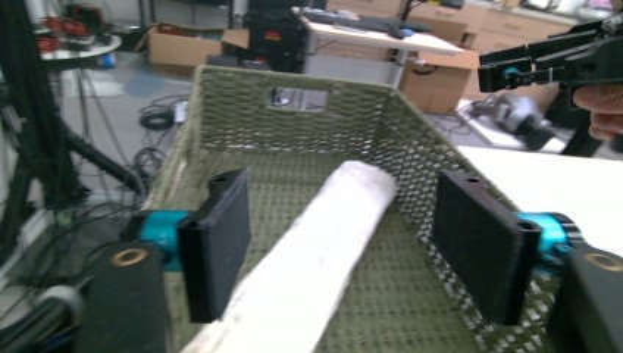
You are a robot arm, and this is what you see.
Q: Which object, point 127,80 or the towel near 323,243, has more distance to the camera?
A: point 127,80
Q: what depth is point 146,106 at
I need it in cm. Digits only.
A: 195.9
Q: Point 394,53 — depth (cm)? Digits only.
A: 207.5
Q: Is it the case that point 544,97 is closer to the camera than point 378,306? Reply YES or NO.
A: NO
